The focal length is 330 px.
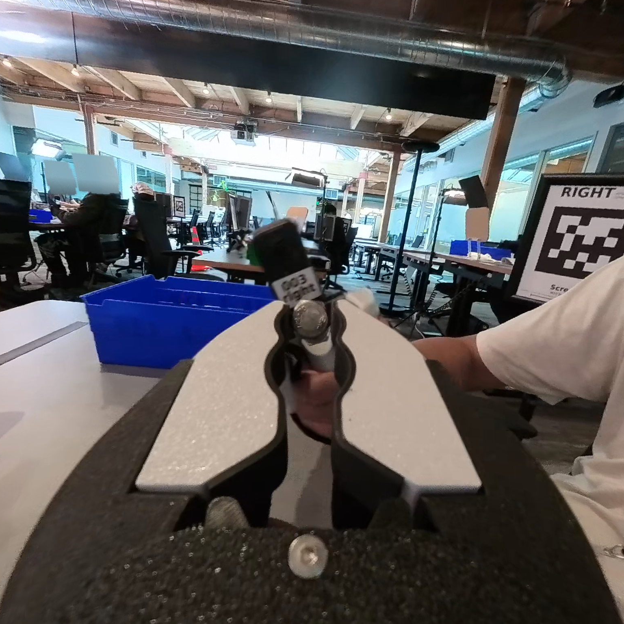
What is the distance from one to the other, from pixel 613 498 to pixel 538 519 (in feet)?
1.404

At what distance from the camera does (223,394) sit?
0.266ft

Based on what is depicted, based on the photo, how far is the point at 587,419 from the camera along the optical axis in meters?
1.994

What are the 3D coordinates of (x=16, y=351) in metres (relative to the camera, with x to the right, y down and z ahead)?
(-0.449, 0.061, 0.496)

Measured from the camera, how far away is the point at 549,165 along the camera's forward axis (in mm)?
4468

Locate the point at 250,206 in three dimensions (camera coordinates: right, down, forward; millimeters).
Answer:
(-592, -998, 3211)

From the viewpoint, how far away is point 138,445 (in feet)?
0.224

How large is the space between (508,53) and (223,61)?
9.519 ft

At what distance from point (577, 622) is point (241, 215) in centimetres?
325.3

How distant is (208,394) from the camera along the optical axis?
8.1 centimetres

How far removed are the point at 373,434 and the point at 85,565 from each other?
0.181ft

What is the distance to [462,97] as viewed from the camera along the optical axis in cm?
385.4

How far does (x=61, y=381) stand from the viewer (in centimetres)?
42.5

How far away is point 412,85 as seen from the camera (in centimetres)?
382.8

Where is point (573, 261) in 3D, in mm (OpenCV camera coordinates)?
(594, -113, 749)

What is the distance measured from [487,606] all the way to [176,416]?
66 mm

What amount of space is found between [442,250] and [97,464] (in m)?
4.279

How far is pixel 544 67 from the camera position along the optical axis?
10.785 feet
